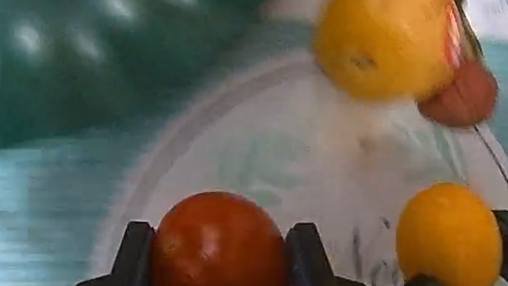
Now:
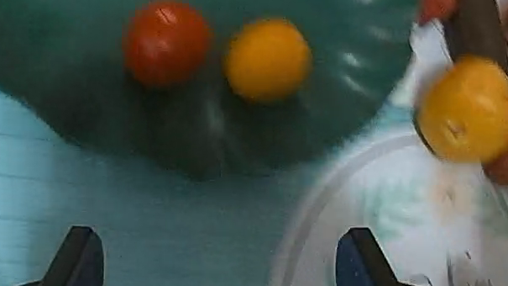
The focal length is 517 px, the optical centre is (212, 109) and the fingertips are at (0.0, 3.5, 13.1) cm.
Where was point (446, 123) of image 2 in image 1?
[347, 52]
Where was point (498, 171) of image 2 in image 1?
[438, 108]
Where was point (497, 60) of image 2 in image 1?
out of view
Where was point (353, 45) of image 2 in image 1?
out of view
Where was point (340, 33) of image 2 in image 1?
out of view
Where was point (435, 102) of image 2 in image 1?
[331, 23]
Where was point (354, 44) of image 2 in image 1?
out of view
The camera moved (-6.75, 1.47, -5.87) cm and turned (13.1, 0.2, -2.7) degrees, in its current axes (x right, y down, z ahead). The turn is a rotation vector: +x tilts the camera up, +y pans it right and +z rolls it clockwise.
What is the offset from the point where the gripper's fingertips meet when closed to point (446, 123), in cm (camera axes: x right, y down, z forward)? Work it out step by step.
Match in image 1: (347, 52)
Lens distortion: too large to triangulate
Depth by eye ≈ 22.9 cm
Right of the camera ≈ 11.2 cm
Down from the camera ≈ 0.7 cm
From the fingertips = (right, down, depth) - fingertips = (11.2, 0.7, 22.9) - (0.0, 3.5, 13.1) = (11.2, -2.8, 9.8) cm
If I closed now, would that point be between the fingertips? no
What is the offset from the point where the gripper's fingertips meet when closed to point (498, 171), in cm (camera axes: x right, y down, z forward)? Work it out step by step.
Match in image 1: (438, 108)
Lens distortion: too large to triangulate
Depth by eye ≈ 24.5 cm
Right of the camera ≈ 15.3 cm
Down from the camera ≈ 3.3 cm
From the fingertips = (right, down, depth) - fingertips = (15.3, 3.3, 24.5) - (0.0, 3.5, 13.1) = (15.3, -0.2, 11.4) cm
If I closed now, would that point be between the fingertips? no
